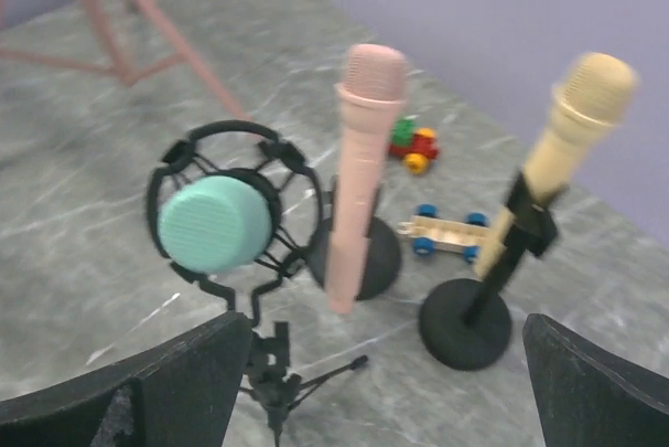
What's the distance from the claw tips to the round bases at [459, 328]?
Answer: Roughly 40.2 cm
